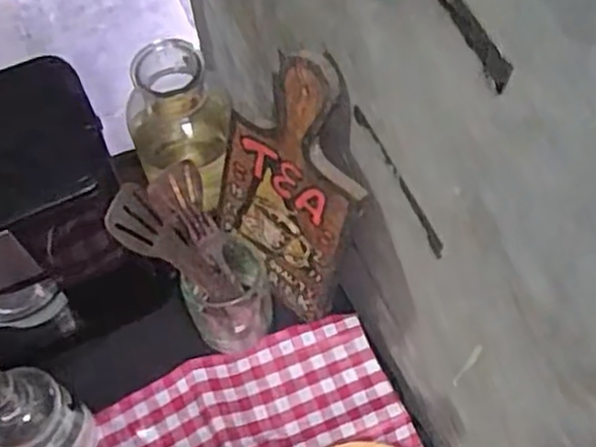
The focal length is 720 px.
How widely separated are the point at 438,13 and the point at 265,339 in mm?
437

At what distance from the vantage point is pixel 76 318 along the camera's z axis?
0.70m

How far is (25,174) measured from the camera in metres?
0.53

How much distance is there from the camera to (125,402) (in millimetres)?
685

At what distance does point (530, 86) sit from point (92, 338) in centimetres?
53.4

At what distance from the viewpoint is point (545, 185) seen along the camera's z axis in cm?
31.2

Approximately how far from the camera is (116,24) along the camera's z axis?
1919 millimetres

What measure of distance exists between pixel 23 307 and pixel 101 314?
2.86 inches

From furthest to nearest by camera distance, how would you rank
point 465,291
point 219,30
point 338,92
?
point 219,30 > point 338,92 > point 465,291

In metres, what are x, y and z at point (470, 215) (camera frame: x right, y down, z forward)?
(0.098, -0.005, 0.407)

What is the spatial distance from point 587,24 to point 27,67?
435 mm

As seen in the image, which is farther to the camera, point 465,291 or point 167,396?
point 167,396

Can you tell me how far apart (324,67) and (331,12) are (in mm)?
41

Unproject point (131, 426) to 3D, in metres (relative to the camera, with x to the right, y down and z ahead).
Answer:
(-0.156, 0.188, 0.682)

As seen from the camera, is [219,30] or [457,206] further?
[219,30]

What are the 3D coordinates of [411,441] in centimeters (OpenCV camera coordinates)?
(10.3, 19.8, 66.9)

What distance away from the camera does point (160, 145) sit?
733 mm

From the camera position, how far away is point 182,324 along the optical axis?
71.7cm

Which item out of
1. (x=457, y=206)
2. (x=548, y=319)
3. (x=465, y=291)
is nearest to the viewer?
(x=548, y=319)

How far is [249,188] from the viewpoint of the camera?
663mm

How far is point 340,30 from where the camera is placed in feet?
1.64

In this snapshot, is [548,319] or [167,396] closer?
[548,319]
